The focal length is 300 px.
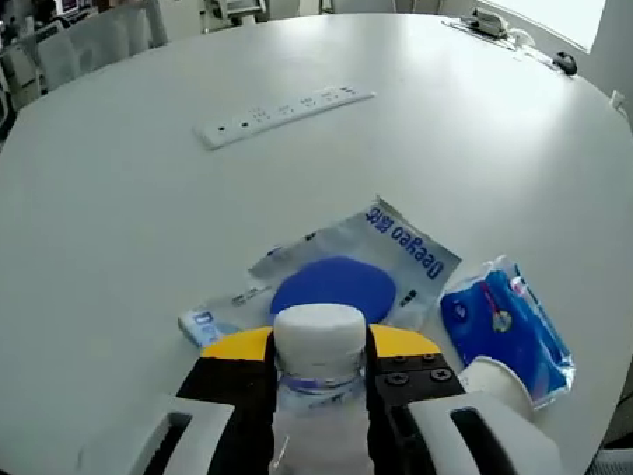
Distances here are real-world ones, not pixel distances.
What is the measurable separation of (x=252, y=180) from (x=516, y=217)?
1.056ft

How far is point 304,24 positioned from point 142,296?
913 millimetres

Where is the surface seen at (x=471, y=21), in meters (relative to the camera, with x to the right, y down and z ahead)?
(0.812, -1.086, 1.073)

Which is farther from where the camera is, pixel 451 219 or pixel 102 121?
pixel 102 121

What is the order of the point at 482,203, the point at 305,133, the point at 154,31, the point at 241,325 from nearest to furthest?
the point at 241,325, the point at 482,203, the point at 305,133, the point at 154,31

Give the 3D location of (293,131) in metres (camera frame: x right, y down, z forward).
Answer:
(-0.032, -0.143, 0.383)

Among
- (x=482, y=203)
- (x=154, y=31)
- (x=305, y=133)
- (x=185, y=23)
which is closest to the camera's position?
(x=482, y=203)

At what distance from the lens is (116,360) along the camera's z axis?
0.626 feet

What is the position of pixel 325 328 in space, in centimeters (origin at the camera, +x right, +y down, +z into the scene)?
(0.3, 3.0, 9.4)

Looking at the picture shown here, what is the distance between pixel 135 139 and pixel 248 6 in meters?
3.04

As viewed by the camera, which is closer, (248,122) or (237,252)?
(237,252)

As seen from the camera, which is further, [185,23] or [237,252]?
[185,23]

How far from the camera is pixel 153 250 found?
0.849ft

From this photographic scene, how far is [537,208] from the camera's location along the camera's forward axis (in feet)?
1.05

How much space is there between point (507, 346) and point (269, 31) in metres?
0.91

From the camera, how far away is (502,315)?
0.704 feet

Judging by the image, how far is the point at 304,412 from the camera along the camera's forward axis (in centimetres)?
18.7

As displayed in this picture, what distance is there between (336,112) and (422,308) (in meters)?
0.32

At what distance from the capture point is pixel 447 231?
0.29 metres

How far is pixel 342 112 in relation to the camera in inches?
16.53

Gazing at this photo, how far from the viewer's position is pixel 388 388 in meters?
0.07

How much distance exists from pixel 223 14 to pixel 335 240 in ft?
10.35

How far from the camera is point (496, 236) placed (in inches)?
11.38
